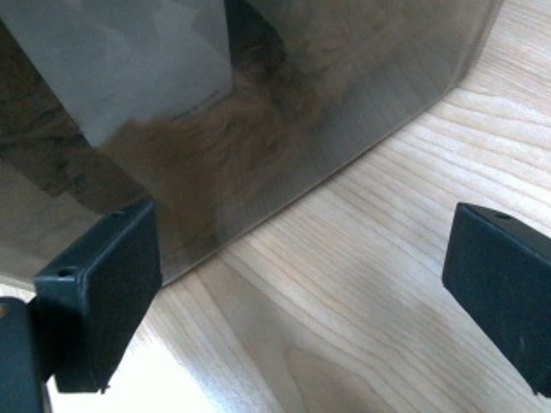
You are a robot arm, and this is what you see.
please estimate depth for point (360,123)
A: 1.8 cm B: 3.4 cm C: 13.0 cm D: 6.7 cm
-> C
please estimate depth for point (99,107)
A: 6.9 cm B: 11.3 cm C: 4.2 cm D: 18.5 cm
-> A
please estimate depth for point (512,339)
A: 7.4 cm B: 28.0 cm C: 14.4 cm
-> A
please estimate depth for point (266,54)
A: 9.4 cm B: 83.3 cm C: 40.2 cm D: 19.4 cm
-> A
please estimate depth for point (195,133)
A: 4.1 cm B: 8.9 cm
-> B
